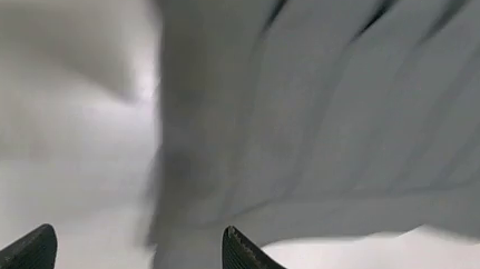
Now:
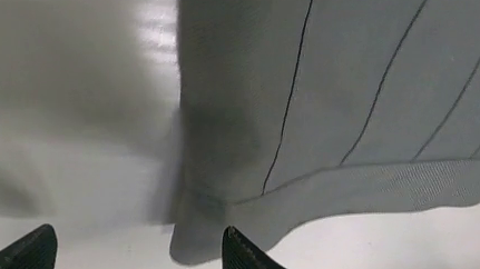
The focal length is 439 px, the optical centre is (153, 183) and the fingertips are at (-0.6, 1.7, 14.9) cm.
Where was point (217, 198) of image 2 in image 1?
[188, 221]
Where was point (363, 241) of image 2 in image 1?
[314, 264]
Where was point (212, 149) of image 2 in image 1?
[182, 181]
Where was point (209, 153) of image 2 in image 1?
[180, 184]
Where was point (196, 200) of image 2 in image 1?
[171, 223]
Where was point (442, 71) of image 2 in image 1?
[355, 124]
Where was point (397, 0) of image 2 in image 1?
[314, 75]
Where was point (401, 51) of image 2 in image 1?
[321, 110]
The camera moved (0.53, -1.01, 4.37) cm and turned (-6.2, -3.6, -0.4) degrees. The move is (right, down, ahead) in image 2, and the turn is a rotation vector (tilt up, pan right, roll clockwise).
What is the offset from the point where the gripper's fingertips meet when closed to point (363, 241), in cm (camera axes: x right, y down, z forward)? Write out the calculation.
Same point in image 1: (314, 264)
Lens distortion: small
With the camera's turn undone = (314, 264) rotated by (6.2, 3.6, 0.4) degrees = (343, 218)
Shift in y = 218 − 241 = -23 px
Pixels from centre = 218 − 183 = 35 px
Depth = (focal length × move down − pixels from centre × move ahead) ÷ shift = (439 × (-1.01) − 35 × 4.37) ÷ (-23) = (-443.39 − 152.95) ÷ (-23) = -596.34 ÷ (-23) = 25.9 cm
Right of the camera = (x − centre x) × depth ÷ focal length = (363 − 153) × 25.9 ÷ 439 = 12.4 cm
Down from the camera = (y − centre y) × depth ÷ focal length = (241 − 183) × 25.9 ÷ 439 = 3.4 cm
From the fingertips = (right, down, depth) − fingertips = (12.4, 3.4, 25.9) − (-0.6, 1.7, 14.9) = (13.0, 1.7, 11.0) cm
Is that point where the fingertips would close? no
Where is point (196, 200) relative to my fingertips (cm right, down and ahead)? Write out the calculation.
Same point in image 1: (171, 223)
Lens distortion: small
With the camera's turn undone = (171, 223) rotated by (6.2, 3.6, 0.4) degrees = (199, 176)
Shift in y = 176 − 200 = -24 px
Pixels from centre = 176 − 183 = -7 px
Depth = (focal length × move down − pixels from centre × move ahead) ÷ shift = (439 × (-1.01) − (-7) × 4.37) ÷ (-24) = (-443.39 − (-30.59)) ÷ (-24) = -412.8 ÷ (-24) = 17.2 cm
Right of the camera = (x − centre x) × depth ÷ focal length = (196 − 153) × 17.2 ÷ 439 = 1.7 cm
Down from the camera = (y − centre y) × depth ÷ focal length = (200 − 183) × 17.2 ÷ 439 = 0.7 cm
From the fingertips = (right, down, depth) − fingertips = (1.7, 0.7, 17.2) − (-0.6, 1.7, 14.9) = (2.3, -1.0, 2.3) cm
Is that point where the fingertips would close? no
